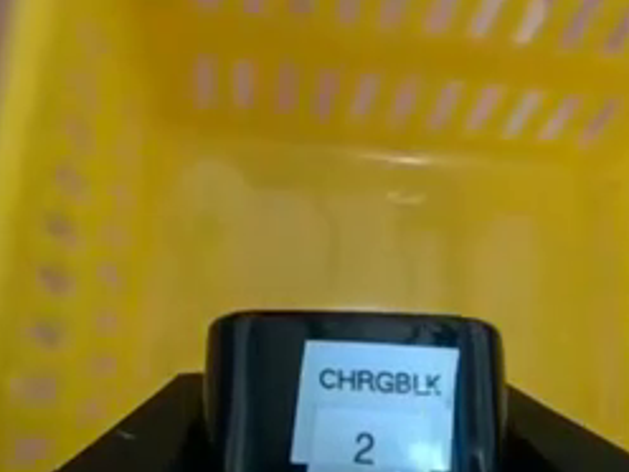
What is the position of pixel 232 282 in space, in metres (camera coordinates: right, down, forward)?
(-0.015, 0.009, 0.148)

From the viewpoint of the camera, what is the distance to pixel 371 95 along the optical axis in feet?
0.478

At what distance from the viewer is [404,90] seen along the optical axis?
144 mm

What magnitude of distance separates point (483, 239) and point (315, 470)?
86mm

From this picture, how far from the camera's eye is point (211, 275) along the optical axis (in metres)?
0.148

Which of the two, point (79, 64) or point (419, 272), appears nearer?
point (79, 64)

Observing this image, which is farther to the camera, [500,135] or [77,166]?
[500,135]

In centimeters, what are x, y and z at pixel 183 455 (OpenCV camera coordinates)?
(-1.3, 2.2, 8.1)

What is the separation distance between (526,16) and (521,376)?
0.062 meters

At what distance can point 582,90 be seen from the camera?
143 mm

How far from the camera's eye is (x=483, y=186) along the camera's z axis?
16.0cm

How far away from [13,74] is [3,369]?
0.036m

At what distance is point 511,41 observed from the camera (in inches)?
5.23

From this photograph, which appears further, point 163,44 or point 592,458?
point 163,44

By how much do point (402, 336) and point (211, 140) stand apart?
0.274ft

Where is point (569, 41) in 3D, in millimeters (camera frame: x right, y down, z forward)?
(39, -30, 132)

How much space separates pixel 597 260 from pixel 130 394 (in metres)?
0.089

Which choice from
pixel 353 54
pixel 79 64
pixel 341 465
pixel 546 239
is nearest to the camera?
pixel 341 465

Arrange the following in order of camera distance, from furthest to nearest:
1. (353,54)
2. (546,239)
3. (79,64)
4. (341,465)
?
1. (546,239)
2. (353,54)
3. (79,64)
4. (341,465)

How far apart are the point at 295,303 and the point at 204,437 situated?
6.2 centimetres

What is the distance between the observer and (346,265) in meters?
0.152

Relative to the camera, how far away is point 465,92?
5.68 inches

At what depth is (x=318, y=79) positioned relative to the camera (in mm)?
143
